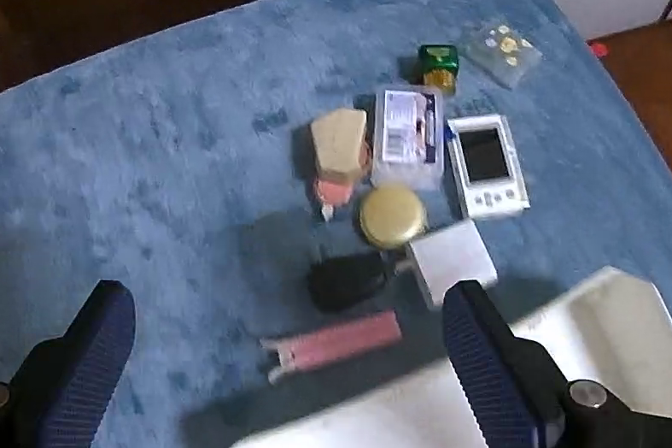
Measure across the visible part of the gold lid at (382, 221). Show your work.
Physical span ≈ 5.3 cm
Edges: (364, 235), (416, 197)
Apparent span = √((416 - 364)² + (235 - 197)²) = 64 px
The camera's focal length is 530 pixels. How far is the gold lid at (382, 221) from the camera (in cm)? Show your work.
Distance from the camera = focal length × physical span / apparent span = 530 × 5.3 / 64 = 43.9 cm
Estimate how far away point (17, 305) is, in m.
0.416
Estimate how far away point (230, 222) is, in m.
0.436
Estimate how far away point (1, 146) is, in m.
0.502
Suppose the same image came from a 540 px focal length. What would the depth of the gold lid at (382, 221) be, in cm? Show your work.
Distance from the camera = focal length × physical span / apparent span = 540 × 5.3 / 64 = 44.7 cm
